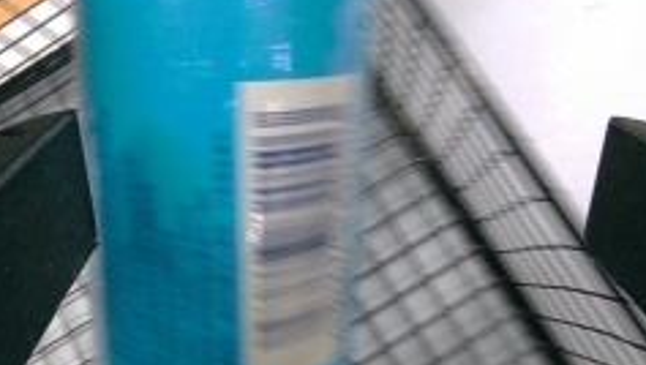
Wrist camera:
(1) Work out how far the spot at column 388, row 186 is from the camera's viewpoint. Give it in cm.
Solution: about 22.7 centimeters
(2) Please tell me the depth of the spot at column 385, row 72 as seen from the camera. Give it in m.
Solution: about 0.235 meters
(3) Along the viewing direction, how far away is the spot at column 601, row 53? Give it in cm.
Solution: about 23.1 centimeters
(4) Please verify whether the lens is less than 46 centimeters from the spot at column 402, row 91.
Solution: yep
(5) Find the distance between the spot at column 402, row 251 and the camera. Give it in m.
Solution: about 0.223 meters
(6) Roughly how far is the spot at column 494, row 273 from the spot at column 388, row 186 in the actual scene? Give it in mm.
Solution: about 50 millimeters
